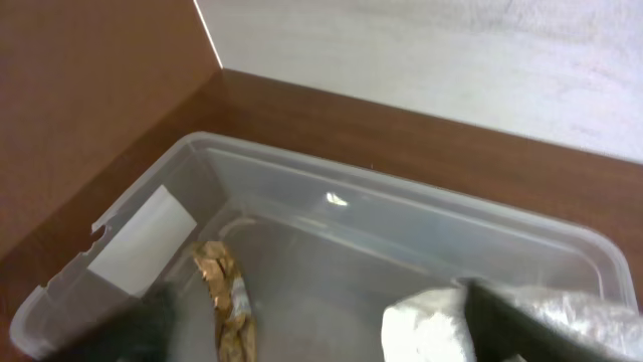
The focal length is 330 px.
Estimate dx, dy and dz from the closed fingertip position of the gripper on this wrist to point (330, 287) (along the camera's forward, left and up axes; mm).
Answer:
(193, -8, -59)

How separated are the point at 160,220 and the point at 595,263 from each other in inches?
12.15

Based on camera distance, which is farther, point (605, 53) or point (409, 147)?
point (409, 147)

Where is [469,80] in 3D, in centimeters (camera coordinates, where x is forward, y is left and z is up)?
(36.0, -16.3, 11.2)

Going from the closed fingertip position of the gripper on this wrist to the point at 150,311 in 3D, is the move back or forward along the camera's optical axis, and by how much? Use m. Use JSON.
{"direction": "back", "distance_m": 0.019}

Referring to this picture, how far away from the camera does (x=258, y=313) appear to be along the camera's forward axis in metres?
0.283

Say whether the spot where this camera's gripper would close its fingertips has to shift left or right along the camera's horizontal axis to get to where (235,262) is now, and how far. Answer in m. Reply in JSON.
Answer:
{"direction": "left", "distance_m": 0.077}

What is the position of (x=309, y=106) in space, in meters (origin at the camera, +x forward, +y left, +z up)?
(0.466, 0.018, 0.108)

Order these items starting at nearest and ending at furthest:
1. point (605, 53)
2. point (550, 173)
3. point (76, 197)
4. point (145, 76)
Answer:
point (605, 53), point (550, 173), point (76, 197), point (145, 76)

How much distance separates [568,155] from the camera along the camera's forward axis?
344 mm

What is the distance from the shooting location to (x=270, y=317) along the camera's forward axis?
280 millimetres

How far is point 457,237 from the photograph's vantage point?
9.49 inches

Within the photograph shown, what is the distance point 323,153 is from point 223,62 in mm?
285

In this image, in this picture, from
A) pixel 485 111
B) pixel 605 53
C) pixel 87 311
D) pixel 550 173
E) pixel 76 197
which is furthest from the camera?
pixel 76 197

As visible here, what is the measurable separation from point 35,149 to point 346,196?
1.192ft

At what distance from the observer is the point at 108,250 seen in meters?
0.242

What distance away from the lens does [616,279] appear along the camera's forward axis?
163 millimetres

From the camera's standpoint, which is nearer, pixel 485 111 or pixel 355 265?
pixel 355 265

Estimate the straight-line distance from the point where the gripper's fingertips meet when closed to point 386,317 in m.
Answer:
0.151

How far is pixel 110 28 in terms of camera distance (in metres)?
0.396

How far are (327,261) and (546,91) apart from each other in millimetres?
277

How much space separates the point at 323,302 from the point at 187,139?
0.615ft

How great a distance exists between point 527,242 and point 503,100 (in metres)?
0.209

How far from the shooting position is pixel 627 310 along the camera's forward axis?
15.4cm

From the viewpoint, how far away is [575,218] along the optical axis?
30.0cm

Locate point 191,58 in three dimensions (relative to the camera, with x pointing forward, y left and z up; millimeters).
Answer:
(505, 204, 191)
